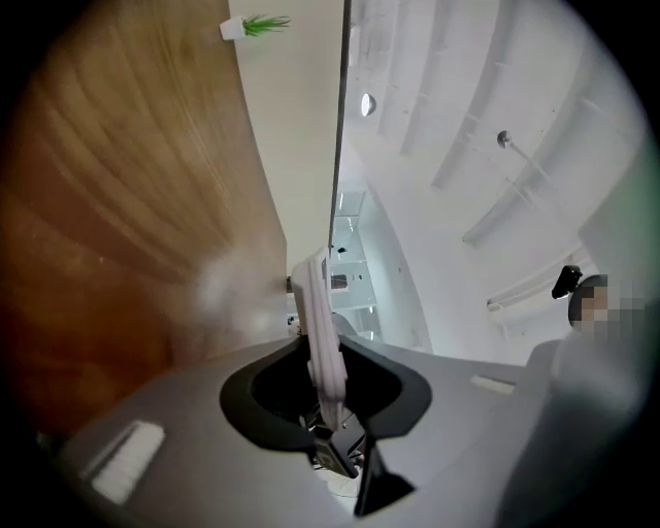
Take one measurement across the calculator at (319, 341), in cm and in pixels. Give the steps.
Real size ≈ 1.9 cm
Edges: (308, 343), (339, 338)
Size in the image = √((339 - 308)² + (343 - 338)²) = 31 px
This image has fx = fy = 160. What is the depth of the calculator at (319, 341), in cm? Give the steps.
Depth = focal length · real size / size in the image = 160 · 1.9 / 31 = 9.8 cm
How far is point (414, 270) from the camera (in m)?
2.15
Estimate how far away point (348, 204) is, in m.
4.04
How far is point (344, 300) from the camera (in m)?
3.81
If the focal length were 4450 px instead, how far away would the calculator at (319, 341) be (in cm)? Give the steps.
Depth = focal length · real size / size in the image = 4450 · 1.9 / 31 = 272.7 cm
